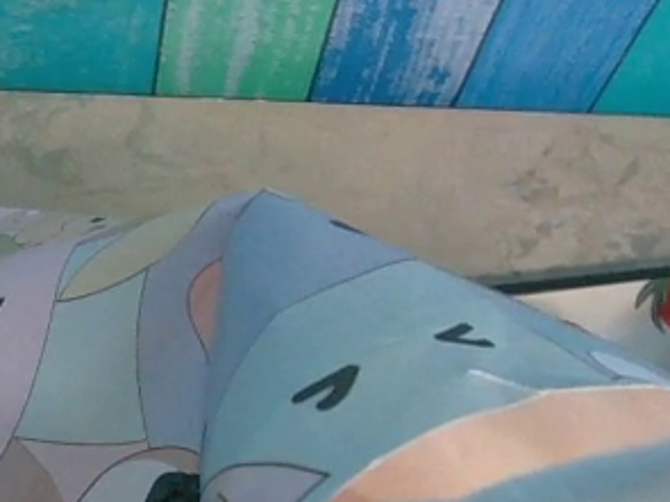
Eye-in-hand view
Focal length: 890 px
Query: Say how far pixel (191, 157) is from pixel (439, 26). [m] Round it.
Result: 0.16
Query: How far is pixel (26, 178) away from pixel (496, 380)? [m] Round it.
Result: 0.38
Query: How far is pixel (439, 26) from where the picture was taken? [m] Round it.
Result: 0.52
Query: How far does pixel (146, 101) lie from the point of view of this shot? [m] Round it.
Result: 0.49
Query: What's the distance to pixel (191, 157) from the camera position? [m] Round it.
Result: 0.47
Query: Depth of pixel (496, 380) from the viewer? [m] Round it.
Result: 0.10
